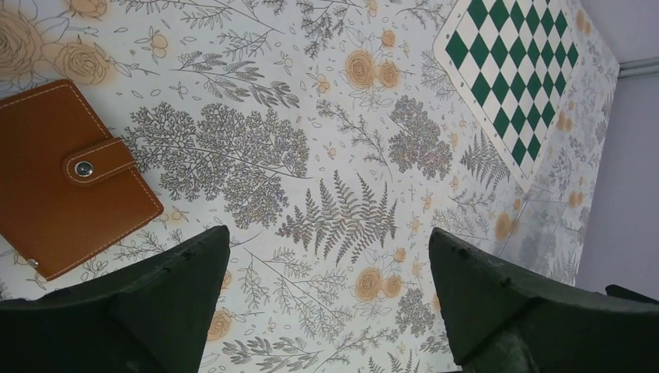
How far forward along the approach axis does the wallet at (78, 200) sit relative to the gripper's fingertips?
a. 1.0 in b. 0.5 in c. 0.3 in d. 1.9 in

d

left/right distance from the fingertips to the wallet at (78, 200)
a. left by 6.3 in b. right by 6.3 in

a

